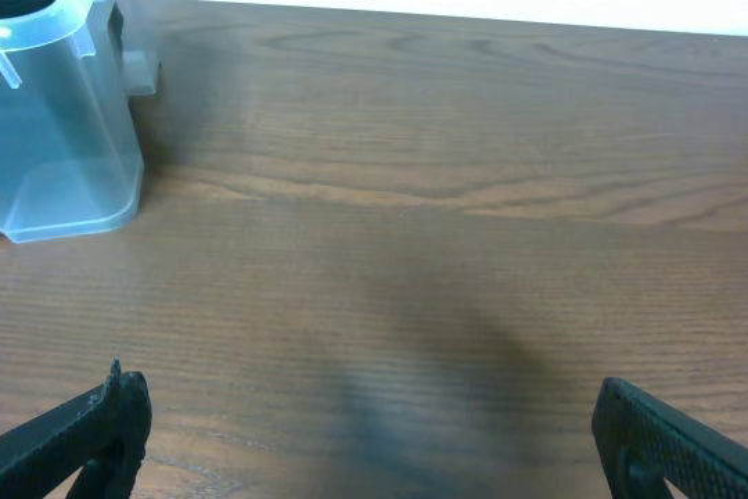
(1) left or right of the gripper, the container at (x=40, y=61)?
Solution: left
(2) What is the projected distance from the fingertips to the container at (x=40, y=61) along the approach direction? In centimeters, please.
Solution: 15.0 centimeters
